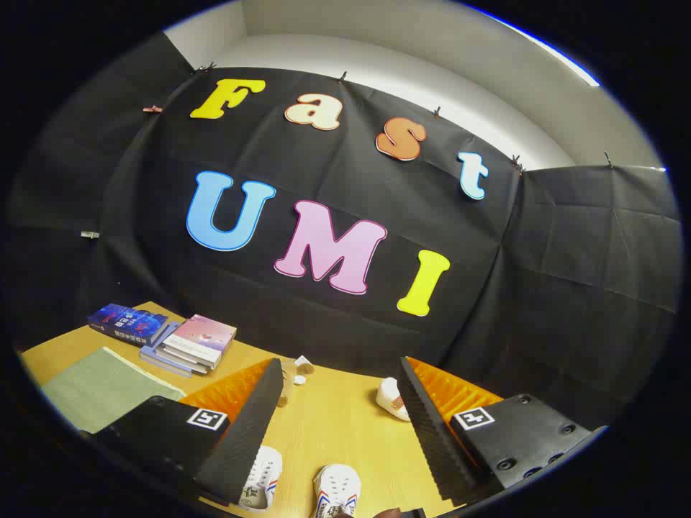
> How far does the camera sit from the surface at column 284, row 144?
Relative to the camera, the surface at column 284, row 144 sits at a depth of 83.2 cm.
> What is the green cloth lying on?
the wooden table
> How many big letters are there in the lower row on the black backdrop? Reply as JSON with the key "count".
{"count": 3}
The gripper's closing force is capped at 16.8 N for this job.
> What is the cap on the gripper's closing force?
16.8 N
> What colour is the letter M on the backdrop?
pinkish purple
